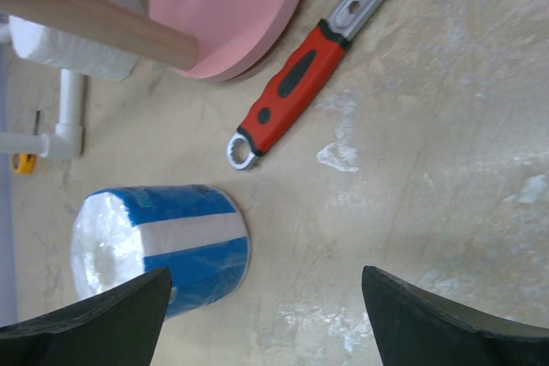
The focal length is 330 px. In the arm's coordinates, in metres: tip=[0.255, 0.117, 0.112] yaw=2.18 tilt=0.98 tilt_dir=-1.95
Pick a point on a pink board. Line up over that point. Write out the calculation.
Pink board: pixel (237, 27)
Spot straight below the gripper: (360, 242)
Gap right in the picture ≈ -0.082 m
Gap up in the picture ≈ 0.164 m
Picture right, in the arm's axes = (cos(yaw), sin(yaw)) = (cos(2.18), sin(2.18)) = (-0.572, 0.820)
Picture up, in the arm's axes = (-sin(yaw), cos(yaw)) = (-0.820, -0.572)
Move = gap right × picture right + gap up × picture up = -0.082 × (-0.572, 0.820) + 0.164 × (-0.820, -0.572) = (-0.088, -0.161) m
New position = tip + move = (0.255, 0.117) + (-0.088, -0.161) = (0.167, -0.044) m
Length of the move = √((-0.088)² + (-0.161)²) = 0.183 m
Lined up to begin with (within 0.02 m)? 0.183 ≥ 0.02, so no
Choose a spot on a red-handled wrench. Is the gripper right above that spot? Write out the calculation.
Red-handled wrench: pixel (290, 91)
Spot straight below the gripper: (360, 242)
Gap right in the picture ≈ -0.043 m
Gap up in the picture ≈ 0.109 m
Picture right, in the arm's axes = (cos(yaw), sin(yaw)) = (cos(2.18), sin(2.18)) = (-0.572, 0.820)
Picture up, in the arm's axes = (-sin(yaw), cos(yaw)) = (-0.820, -0.572)
Move = gap right × picture right + gap up × picture up = -0.043 × (-0.572, 0.820) + 0.109 × (-0.820, -0.572) = (-0.065, -0.098) m
New position = tip + move = (0.255, 0.117) + (-0.065, -0.098) = (0.190, 0.019) m
Length of the move = √((-0.065)² + (-0.098)²) = 0.118 m
Lined up (within 0.02 m)? 0.118 ≥ 0.02, so no
